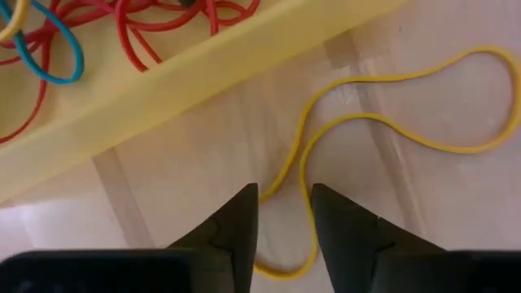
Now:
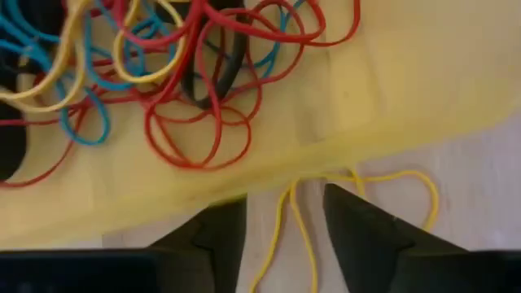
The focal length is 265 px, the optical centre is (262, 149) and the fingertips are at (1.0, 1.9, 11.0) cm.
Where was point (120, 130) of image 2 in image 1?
[97, 62]
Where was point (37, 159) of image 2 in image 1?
[8, 112]
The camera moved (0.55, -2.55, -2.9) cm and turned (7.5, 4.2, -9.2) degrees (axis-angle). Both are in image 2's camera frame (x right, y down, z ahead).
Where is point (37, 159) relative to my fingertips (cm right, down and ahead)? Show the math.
Match in image 1: (8, 112)
Lens distortion: small
With the camera's turn undone = (8, 112) rotated by (-7.5, -4.2, 9.2) degrees = (-19, 102)
Disparity in y = 102 - 159 = -57 px
Pixels from centre = 102 - 149 = -47 px
Depth = (focal length * move down - pixels from centre * move ahead) / disparity = (265 * (-2.55) - (-47) * (-2.9)) / (-57) = (-675.75 - 136.3) / (-57) = -812.05 / (-57) = 14.2 cm
Right of the camera ≈ -12.3 cm
Down from the camera ≈ 0.6 cm
From the fingertips = (right, down, depth) - fingertips = (-12.3, 0.6, 14.2) - (1.0, 1.9, 11.0) = (-13.3, -1.3, 3.2) cm
Between the fingers? no
